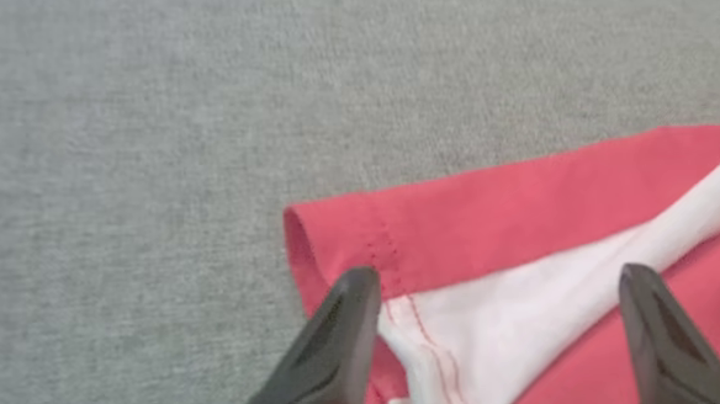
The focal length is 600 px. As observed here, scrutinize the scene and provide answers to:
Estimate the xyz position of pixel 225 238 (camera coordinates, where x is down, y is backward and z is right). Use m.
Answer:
(0.009, -0.151, -0.031)

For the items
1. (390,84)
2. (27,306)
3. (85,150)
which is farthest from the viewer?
(390,84)

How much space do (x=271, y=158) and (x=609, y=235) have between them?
0.089 meters

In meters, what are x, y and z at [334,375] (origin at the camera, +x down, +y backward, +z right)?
(0.023, -0.081, -0.003)

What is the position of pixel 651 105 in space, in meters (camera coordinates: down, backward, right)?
(-0.033, -0.189, 0.097)

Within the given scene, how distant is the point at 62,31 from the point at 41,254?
7.4 cm

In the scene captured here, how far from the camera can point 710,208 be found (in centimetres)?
13.6

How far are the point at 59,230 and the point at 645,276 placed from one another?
12.6 cm

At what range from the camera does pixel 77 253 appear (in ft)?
0.481

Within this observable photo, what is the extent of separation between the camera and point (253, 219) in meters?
0.154

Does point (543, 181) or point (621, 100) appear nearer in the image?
point (543, 181)

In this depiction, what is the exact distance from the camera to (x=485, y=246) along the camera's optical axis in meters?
0.137

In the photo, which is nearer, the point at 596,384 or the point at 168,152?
the point at 596,384

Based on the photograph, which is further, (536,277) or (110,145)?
(110,145)

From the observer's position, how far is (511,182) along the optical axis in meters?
0.149

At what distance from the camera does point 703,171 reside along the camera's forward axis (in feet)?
0.508

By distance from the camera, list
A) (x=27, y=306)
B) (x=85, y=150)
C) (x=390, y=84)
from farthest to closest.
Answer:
(x=390, y=84)
(x=85, y=150)
(x=27, y=306)

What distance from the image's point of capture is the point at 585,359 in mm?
121

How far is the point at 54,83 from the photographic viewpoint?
177 mm

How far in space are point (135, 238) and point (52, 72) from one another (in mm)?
59

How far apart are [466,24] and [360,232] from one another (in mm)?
105

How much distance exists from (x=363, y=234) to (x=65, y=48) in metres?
0.106

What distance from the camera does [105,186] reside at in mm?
157
